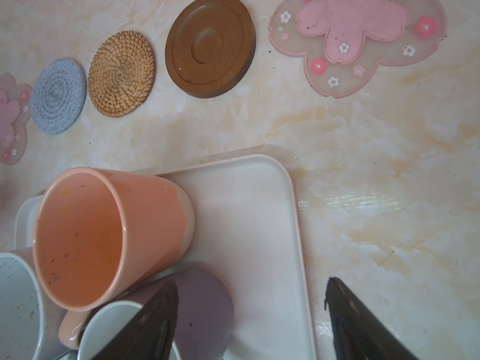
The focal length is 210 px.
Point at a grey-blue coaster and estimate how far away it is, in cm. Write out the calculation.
Pixel: (60, 88)
Endpoints: (41, 130), (76, 63)
Size in the image = √((76 - 41)² + (130 - 63)²) = 76 px
Actual size ≈ 10.7 cm
Distance from the camera = focal length × actual size / size in the image = 210 × 10.7 / 76 = 29.6 cm
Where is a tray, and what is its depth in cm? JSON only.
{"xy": [246, 243], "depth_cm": 20.4}
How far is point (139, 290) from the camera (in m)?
0.154
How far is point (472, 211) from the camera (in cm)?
16.0
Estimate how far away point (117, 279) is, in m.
0.132
